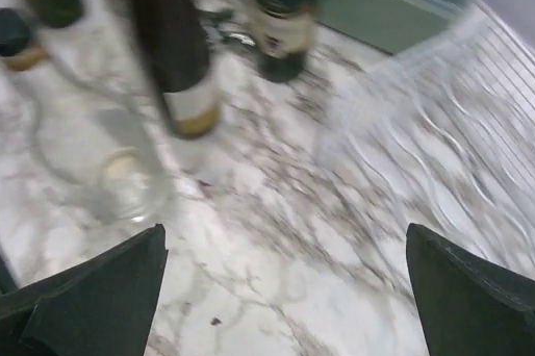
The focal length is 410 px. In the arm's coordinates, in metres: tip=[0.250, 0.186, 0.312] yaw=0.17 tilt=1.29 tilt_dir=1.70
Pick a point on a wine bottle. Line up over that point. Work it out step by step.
Wine bottle: pixel (171, 37)
Going straight down, the gripper lands at: (267, 318)
Error right in the picture ≈ -0.087 m
Error up in the picture ≈ 0.204 m
Picture right, in the arm's axes = (cos(yaw), sin(yaw)) = (cos(0.17), sin(0.17)) = (0.986, 0.169)
Picture up, in the arm's axes = (-sin(yaw), cos(yaw)) = (-0.169, 0.986)
Move = error right × picture right + error up × picture up = -0.087 × (0.986, 0.169) + 0.204 × (-0.169, 0.986) = (-0.120, 0.186) m
Target = tip + move = (0.250, 0.186) + (-0.120, 0.186) = (0.130, 0.372) m
Distance to move = √((-0.120)² + 0.186²) = 0.221 m
Already lined up (within 0.02 m)? 0.221 ≥ 0.02, so no
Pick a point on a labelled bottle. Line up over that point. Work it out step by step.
Labelled bottle: pixel (91, 141)
Going straight down, the gripper lands at: (267, 318)
Error right in the picture ≈ -0.211 m
Error up in the picture ≈ 0.199 m
Picture right, in the arm's axes = (cos(yaw), sin(yaw)) = (cos(0.17), sin(0.17)) = (0.986, 0.169)
Picture up, in the arm's axes = (-sin(yaw), cos(yaw)) = (-0.169, 0.986)
Move = error right × picture right + error up × picture up = -0.211 × (0.986, 0.169) + 0.199 × (-0.169, 0.986) = (-0.242, 0.161) m
Target = tip + move = (0.250, 0.186) + (-0.242, 0.161) = (0.008, 0.347) m
Distance to move = √((-0.242)² + 0.161²) = 0.291 m
Already lined up (within 0.02 m)? 0.291 ≥ 0.02, so no
